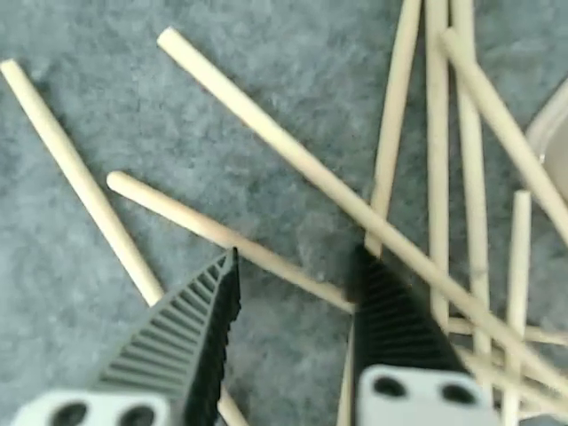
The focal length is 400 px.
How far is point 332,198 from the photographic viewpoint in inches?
4.62

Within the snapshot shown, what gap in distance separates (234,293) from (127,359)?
0.04 metres

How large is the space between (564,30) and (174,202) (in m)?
0.12

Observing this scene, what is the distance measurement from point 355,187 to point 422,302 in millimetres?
37

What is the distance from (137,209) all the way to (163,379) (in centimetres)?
5.2

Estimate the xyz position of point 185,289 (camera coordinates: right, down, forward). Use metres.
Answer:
(-0.026, 0.020, 0.106)

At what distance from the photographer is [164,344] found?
91 millimetres

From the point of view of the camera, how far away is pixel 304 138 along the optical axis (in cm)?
11.3

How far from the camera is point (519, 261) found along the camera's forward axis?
0.421 feet

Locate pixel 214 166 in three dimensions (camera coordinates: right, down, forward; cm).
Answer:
(-2.0, -1.4, 11.4)

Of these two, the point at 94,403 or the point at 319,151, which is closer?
the point at 94,403

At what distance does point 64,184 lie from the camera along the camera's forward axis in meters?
0.11

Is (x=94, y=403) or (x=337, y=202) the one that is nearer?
(x=94, y=403)

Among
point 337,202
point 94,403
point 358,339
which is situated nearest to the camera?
point 94,403

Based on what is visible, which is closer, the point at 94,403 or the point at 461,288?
the point at 94,403

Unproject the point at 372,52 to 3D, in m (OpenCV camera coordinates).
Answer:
(0.024, -0.044, 0.107)

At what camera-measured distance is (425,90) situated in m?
0.11

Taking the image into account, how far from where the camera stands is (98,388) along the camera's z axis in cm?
7.8

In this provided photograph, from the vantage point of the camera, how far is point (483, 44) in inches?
4.27

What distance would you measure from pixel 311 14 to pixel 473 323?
108 mm

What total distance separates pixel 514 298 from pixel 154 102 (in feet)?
0.41

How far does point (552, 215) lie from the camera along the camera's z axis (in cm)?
12.2

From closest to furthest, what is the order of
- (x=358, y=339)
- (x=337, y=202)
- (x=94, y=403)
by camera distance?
(x=94, y=403), (x=358, y=339), (x=337, y=202)
